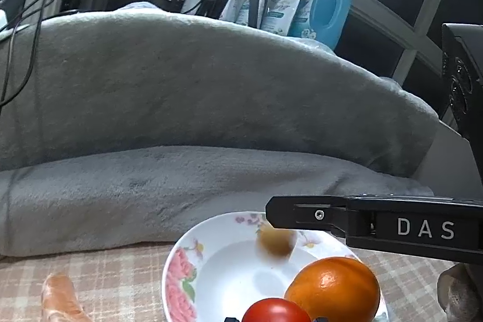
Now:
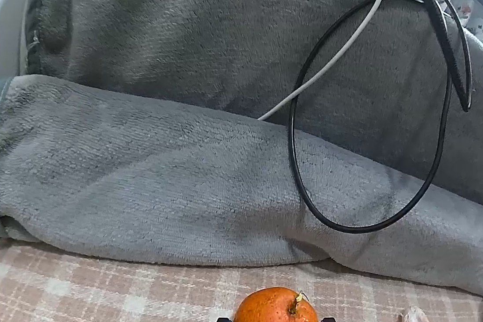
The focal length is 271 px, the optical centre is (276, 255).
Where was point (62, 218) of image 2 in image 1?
out of view
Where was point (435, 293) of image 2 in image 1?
[112, 255]
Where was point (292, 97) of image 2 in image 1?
out of view
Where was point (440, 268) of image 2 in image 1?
[95, 230]
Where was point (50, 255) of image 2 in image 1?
out of view
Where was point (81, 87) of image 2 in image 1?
out of view
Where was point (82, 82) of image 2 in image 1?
out of view
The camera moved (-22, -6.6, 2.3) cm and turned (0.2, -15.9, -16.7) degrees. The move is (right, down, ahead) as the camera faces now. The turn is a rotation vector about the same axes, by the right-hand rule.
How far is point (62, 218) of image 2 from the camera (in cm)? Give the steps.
Same point in image 1: out of view, so can't triangulate
Depth by eye ≈ 11.5 cm
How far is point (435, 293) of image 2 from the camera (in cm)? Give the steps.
Same point in image 1: (112, 255)
Lens distortion: too large to triangulate
Depth by eye ≈ 21.2 cm
